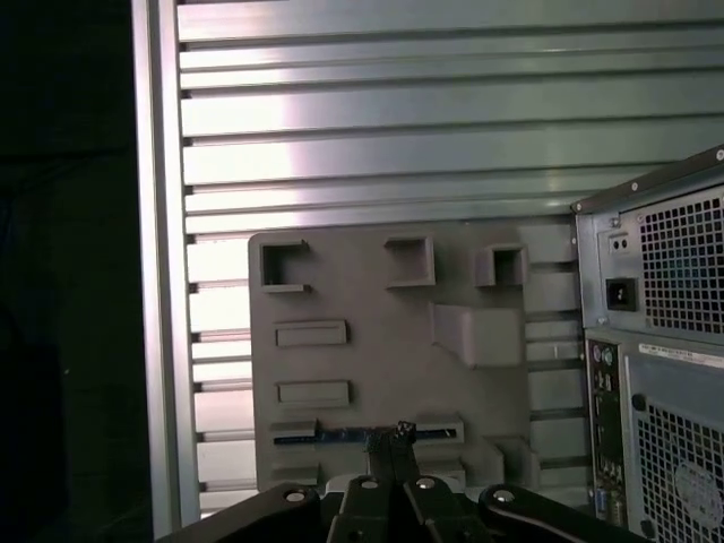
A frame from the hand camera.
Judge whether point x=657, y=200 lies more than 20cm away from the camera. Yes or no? yes
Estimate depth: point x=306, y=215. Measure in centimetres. 36.5cm
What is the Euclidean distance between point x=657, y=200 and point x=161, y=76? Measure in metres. 0.383m
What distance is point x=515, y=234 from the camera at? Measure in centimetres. 36.4cm
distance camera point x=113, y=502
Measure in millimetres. 1151mm
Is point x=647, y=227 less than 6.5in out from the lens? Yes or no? no
